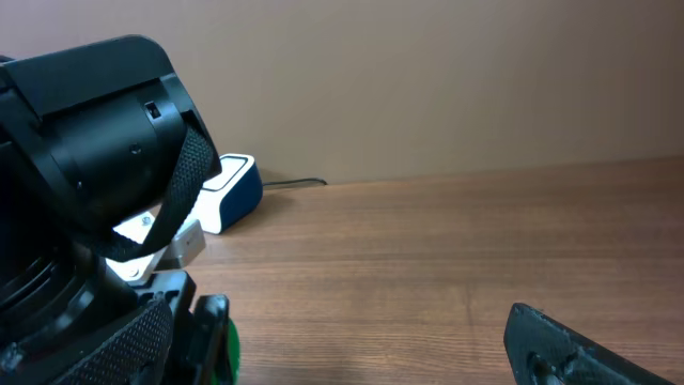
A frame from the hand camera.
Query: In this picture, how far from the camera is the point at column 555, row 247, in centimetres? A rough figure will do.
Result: 39
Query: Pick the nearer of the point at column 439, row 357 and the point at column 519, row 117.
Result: point at column 439, row 357
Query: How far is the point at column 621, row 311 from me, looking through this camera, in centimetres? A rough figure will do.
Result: 30
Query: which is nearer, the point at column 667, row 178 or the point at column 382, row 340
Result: point at column 382, row 340
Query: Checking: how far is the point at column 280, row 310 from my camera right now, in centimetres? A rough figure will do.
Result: 37
